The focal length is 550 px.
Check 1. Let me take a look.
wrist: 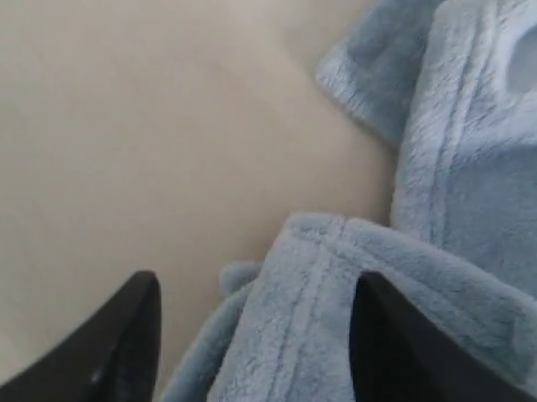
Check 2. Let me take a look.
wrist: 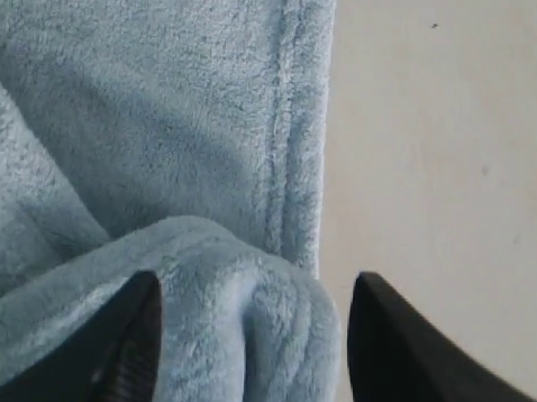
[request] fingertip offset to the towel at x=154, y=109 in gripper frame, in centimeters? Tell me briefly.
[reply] Should be 4.3 centimetres left, 1.4 centimetres up and 12.1 centimetres forward.
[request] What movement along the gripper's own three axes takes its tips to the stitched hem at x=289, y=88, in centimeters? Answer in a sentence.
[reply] It needs 1.4 centimetres right, 1.8 centimetres up and 14.2 centimetres forward.
